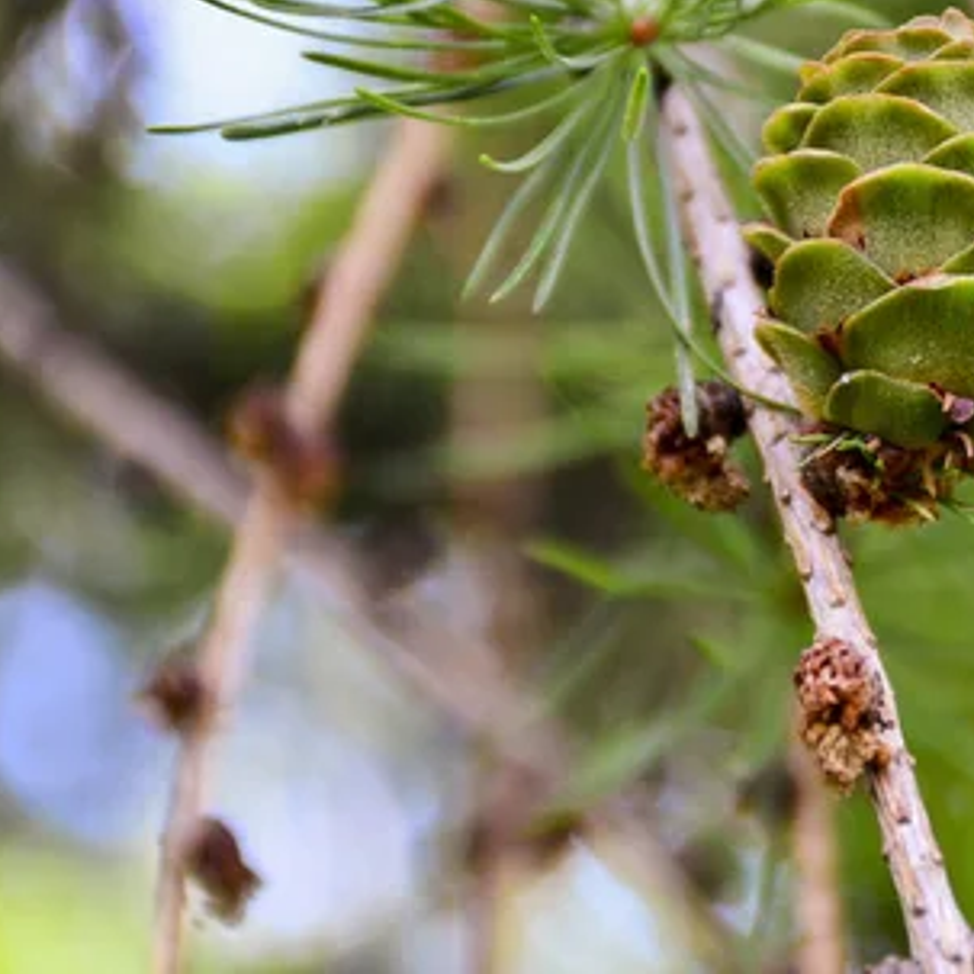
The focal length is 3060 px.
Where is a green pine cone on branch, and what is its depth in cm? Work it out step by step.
Pixel: (924, 261)
Edge pixels: (917, 519), (924, 24)
Span in the image = sqrt((924 - 917)**2 + (519 - 24)**2) = 495 px
Actual span ~ 2.7 cm
Distance = focal length * actual span / span in the image = 3060 * 2.7 / 495 = 16.7 cm
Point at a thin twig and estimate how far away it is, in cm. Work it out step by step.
Pixel: (278, 503)
Edge pixels: (155, 965), (413, 123)
Span in the image = sqrt((413 - 155)**2 + (965 - 123)**2) = 881 px
Actual span ~ 6.8 cm
Distance = focal length * actual span / span in the image = 3060 * 6.8 / 881 = 23.6 cm
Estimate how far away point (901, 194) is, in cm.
16.6
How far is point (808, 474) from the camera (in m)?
0.169
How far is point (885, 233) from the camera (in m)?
0.167
